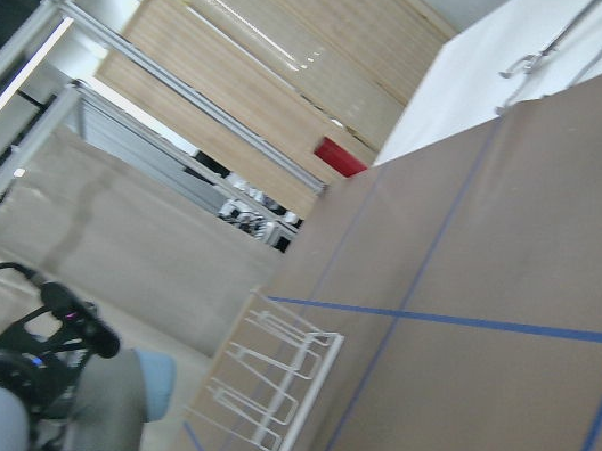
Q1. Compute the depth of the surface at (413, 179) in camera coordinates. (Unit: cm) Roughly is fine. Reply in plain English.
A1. The z-distance from the camera to the surface at (413, 179) is 117 cm.

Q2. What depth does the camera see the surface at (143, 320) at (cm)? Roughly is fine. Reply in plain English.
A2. From where the picture was taken, the surface at (143, 320) is about 183 cm away.

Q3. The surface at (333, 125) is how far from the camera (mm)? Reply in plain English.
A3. From the lens, the surface at (333, 125) is about 2028 mm away.

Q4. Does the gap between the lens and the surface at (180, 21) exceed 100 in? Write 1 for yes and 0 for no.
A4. 0

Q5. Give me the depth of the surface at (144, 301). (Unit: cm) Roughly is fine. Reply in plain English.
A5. The surface at (144, 301) lies at roughly 184 cm from the camera.

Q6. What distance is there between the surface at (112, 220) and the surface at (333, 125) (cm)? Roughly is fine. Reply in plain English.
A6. Going straight from the surface at (112, 220) to the surface at (333, 125) covers 88 cm.

